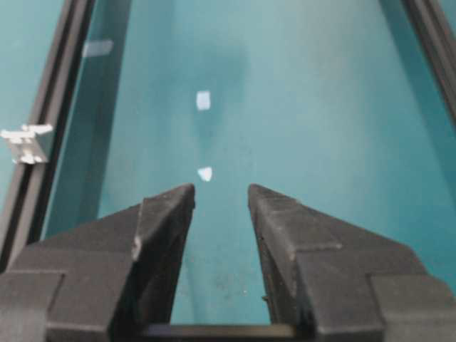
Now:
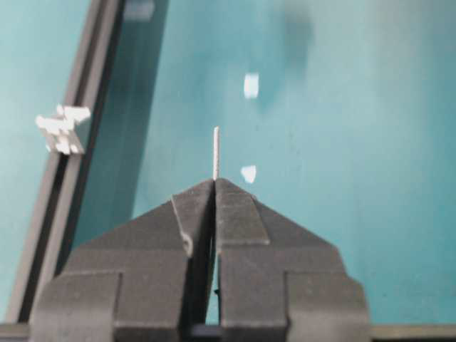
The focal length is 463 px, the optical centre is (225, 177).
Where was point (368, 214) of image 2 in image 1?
[318, 200]
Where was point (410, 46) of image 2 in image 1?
[344, 55]
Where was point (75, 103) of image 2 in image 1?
[39, 122]
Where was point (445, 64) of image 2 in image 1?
[378, 67]
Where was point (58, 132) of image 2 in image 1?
[21, 140]
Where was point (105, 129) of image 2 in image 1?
[70, 147]
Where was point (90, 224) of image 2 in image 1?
[58, 231]
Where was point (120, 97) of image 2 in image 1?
[84, 119]
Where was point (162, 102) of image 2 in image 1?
[123, 120]
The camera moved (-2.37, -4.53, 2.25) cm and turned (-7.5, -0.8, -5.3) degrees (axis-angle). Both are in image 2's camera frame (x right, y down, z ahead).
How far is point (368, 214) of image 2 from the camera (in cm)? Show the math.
Same point in image 1: (318, 200)
Lens distortion: small
Corrected for the turn = (318, 200) rotated by (7.5, 0.8, 5.3) degrees = (325, 148)
Disparity in y = 148 - 214 = -66 px
Pixels from centre = 148 - 177 = -29 px
Depth = (focal length * move down - pixels from centre * move ahead) / disparity = (463 * (-4.53) - (-29) * 2.25) / (-66) = (-2097.39 - (-65.25)) / (-66) = -2032.14 / (-66) = 30.8 cm
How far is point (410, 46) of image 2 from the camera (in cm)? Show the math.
Same point in image 1: (344, 55)
Lens distortion: small
Corrected for the turn = (344, 55) rotated by (7.5, 0.8, 5.3) degrees = (370, 0)
Disparity in y = 0 - 46 = -46 px
Pixels from centre = 0 - 177 = -177 px
Depth = (focal length * move down - pixels from centre * move ahead) / disparity = (463 * (-4.53) - (-177) * 2.25) / (-46) = (-2097.39 - (-398.25)) / (-46) = -1699.14 / (-46) = 36.9 cm
